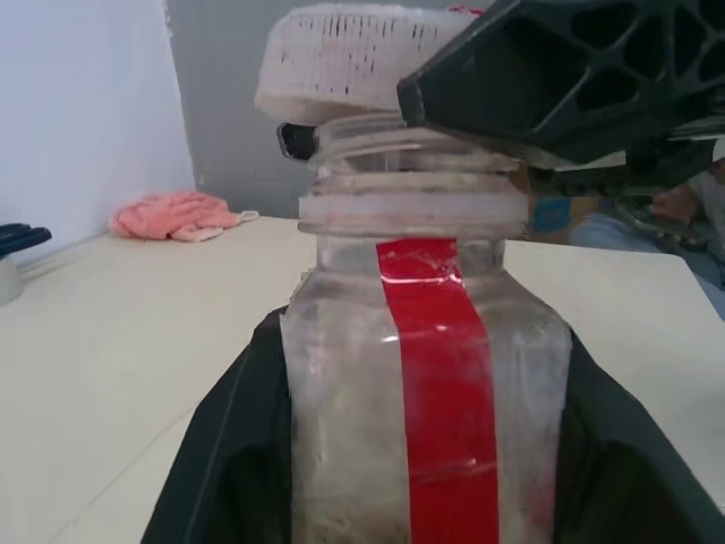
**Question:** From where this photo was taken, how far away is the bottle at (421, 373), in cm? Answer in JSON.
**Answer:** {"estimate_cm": 5.9}

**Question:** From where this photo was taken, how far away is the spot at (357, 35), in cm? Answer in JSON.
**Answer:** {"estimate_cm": 6.4}

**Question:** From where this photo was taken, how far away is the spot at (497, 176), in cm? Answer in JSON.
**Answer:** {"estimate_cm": 6.7}

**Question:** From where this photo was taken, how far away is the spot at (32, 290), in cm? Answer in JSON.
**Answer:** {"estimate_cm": 51.1}

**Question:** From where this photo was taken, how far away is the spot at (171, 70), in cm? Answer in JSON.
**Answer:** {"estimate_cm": 75.5}

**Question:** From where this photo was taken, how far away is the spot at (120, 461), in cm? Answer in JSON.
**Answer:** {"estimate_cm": 27.3}

